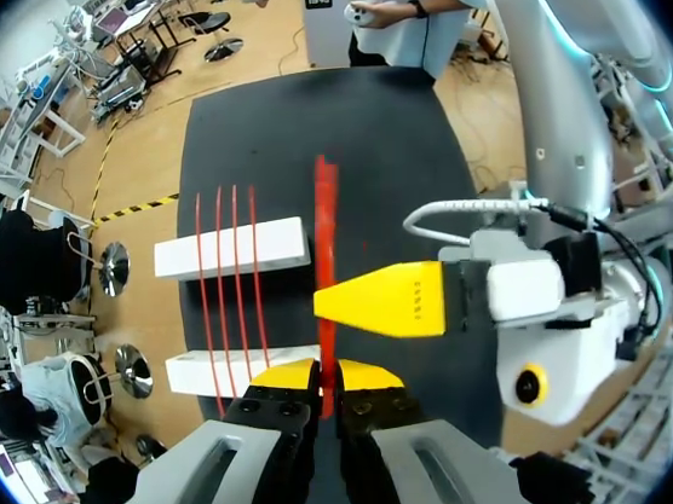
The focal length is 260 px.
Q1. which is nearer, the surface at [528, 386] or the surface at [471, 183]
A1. surface at [528, 386]

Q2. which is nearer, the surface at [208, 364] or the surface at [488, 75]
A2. surface at [208, 364]

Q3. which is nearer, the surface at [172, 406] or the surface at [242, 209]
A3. surface at [242, 209]

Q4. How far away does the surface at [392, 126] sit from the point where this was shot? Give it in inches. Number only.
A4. 21.8

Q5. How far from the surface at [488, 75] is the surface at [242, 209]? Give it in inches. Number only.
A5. 96.5

